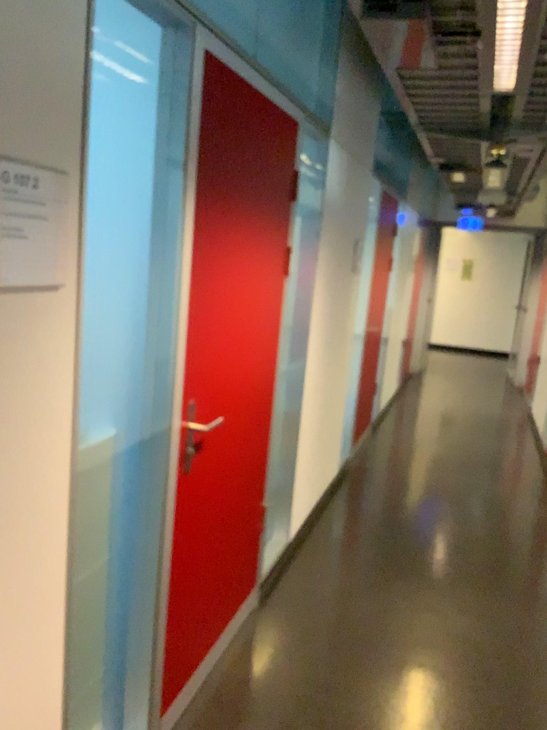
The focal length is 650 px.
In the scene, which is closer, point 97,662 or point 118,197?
point 118,197

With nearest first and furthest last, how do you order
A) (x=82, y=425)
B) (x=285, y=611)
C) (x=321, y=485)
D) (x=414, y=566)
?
(x=82, y=425) < (x=285, y=611) < (x=414, y=566) < (x=321, y=485)

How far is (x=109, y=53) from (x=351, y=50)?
6.92 feet

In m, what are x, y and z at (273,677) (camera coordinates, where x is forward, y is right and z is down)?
(2.46, 0.00, 1.18)

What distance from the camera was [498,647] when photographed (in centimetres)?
280

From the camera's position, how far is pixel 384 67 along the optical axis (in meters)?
2.21

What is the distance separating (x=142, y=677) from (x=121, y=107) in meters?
1.65

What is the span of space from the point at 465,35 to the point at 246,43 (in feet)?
4.38

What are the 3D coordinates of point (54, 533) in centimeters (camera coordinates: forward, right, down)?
(135, -46, 35)

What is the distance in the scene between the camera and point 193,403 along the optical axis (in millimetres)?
1986

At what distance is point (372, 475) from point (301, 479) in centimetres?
135

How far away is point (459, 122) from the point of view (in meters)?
3.21

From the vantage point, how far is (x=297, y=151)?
2729mm

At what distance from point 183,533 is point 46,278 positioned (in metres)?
1.12

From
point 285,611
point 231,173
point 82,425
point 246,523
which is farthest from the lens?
point 285,611

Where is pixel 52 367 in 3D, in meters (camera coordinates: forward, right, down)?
(1.26, -0.43, 0.01)

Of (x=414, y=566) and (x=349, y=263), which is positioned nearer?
(x=414, y=566)

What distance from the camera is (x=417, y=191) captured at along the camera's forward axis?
4.99m

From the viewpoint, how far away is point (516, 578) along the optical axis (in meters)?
3.43

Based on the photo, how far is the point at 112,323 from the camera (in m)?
1.65

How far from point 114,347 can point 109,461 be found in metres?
0.31

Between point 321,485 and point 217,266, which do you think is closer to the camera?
point 217,266

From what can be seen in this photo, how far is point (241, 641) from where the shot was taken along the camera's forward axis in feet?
8.69
